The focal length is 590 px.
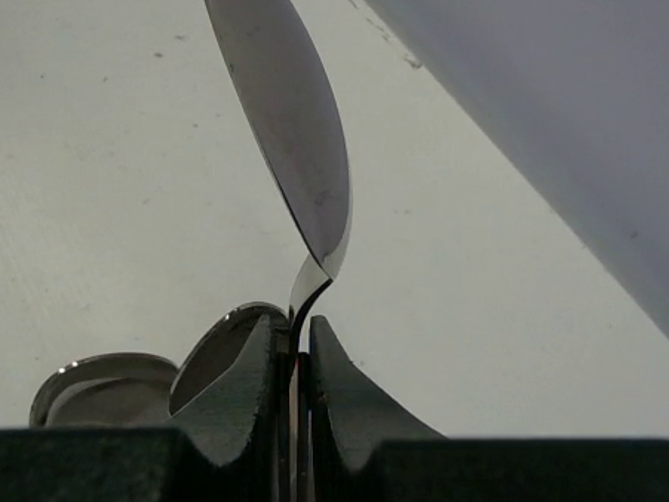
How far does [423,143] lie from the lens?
0.466m

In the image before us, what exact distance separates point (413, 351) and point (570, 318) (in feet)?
0.424

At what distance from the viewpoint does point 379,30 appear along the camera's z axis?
1.704 ft

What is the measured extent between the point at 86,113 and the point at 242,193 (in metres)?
0.120

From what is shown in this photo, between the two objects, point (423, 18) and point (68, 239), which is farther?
point (423, 18)

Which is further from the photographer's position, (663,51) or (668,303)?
(668,303)

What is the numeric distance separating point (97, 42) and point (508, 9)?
32.3 cm

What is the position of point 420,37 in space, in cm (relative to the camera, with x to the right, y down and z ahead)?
(7.7, -19.3, 53.3)

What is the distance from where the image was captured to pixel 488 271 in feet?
1.392

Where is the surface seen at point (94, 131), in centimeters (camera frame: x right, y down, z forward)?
(-16.2, -8.0, 38.3)

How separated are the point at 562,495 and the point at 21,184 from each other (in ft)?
1.252

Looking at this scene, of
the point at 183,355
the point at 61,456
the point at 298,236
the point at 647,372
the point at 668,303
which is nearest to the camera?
the point at 61,456

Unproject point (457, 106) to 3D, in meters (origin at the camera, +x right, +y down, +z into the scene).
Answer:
(0.103, -0.122, 0.500)

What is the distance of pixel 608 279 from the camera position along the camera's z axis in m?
0.454

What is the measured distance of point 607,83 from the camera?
17.36 inches

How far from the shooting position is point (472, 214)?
44.6cm

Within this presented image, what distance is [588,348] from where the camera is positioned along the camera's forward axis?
0.417 m

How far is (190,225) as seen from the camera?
371 mm

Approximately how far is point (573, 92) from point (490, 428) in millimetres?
269

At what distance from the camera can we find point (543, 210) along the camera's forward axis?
18.47 inches

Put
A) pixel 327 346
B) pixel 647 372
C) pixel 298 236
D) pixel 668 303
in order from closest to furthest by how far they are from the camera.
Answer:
pixel 327 346 < pixel 298 236 < pixel 647 372 < pixel 668 303

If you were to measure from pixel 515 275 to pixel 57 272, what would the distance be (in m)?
0.308

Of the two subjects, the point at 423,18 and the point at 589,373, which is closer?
the point at 589,373
